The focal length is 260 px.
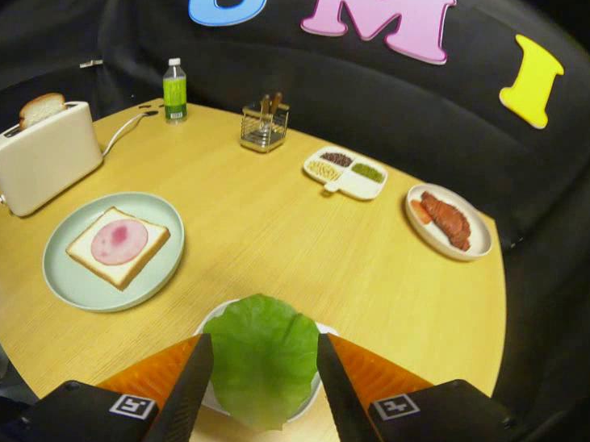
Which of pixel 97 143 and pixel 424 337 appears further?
pixel 97 143

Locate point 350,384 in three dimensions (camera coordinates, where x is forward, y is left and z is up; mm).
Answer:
(86, -24, -75)

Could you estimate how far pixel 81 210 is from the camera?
0.284m

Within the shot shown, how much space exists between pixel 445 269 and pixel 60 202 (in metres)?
0.664

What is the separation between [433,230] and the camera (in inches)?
16.60

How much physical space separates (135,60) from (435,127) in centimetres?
106.1

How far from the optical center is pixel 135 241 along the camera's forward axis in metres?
0.276

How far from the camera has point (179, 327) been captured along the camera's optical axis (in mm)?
237

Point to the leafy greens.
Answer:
(261, 369)

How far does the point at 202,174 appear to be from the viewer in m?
0.453

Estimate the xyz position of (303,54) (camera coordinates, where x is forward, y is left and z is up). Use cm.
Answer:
(53.6, -3.3, 47.8)

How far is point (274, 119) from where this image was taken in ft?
1.603

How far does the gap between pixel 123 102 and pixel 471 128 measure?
124.5 centimetres

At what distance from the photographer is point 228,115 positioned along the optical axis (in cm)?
68.8

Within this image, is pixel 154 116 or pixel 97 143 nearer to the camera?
pixel 97 143

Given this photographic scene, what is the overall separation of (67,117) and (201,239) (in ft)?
1.099

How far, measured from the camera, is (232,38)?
21.86 inches

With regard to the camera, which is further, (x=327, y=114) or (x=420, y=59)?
(x=327, y=114)
